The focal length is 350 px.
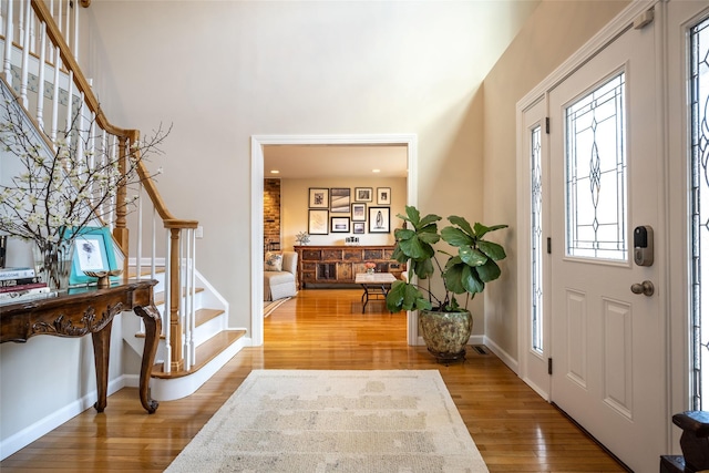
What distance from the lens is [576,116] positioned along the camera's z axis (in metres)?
2.02

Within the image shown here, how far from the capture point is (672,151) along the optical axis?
135cm

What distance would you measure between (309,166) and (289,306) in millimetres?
2923

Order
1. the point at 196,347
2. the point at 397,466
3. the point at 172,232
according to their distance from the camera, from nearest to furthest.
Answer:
the point at 397,466, the point at 172,232, the point at 196,347

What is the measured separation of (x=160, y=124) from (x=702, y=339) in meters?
4.23

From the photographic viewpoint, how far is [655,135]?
142 centimetres

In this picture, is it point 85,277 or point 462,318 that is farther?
point 462,318

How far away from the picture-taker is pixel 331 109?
3547 mm

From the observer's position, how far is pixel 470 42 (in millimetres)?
3480

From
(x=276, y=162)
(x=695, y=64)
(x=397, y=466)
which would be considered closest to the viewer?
(x=695, y=64)

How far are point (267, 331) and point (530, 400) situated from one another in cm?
275

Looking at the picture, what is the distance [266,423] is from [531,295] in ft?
6.48

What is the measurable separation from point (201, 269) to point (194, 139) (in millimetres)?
1320

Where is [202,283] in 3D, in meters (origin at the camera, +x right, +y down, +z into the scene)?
(-1.52, 0.46, 3.52)

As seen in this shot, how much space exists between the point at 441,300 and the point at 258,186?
2.16 metres

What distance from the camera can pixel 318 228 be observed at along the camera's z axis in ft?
27.0

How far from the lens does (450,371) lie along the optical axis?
9.20ft

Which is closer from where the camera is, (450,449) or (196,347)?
(450,449)

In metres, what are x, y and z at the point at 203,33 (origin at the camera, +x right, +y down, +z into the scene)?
(-1.53, -2.05, 3.57)

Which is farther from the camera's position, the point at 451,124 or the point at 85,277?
the point at 451,124

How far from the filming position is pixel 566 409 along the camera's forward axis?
2.08m

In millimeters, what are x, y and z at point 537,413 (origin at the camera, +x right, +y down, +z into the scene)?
(1098, 1062, 2111)

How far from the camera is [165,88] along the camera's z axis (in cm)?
358
